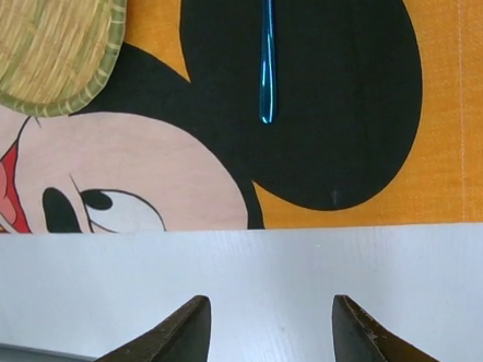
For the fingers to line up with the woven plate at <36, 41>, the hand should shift 15.9cm to the left.
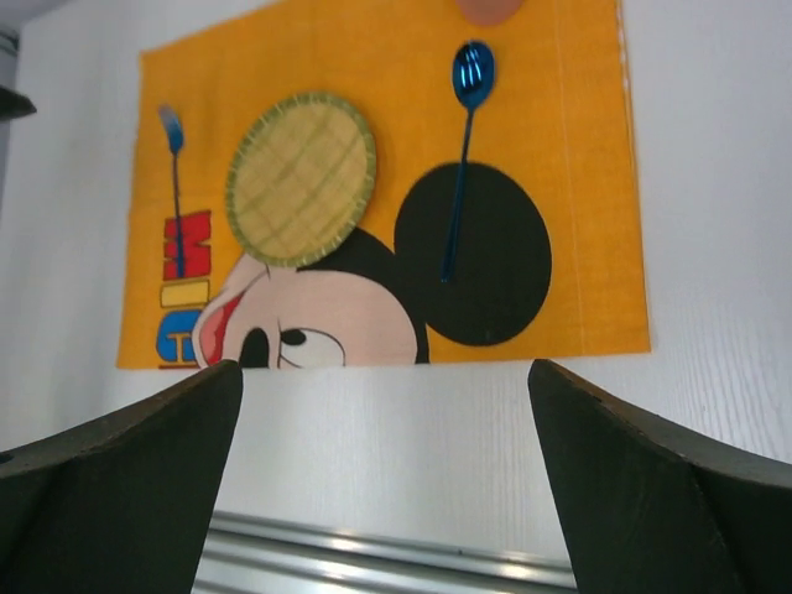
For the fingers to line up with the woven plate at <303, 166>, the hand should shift 8.9cm to the left.
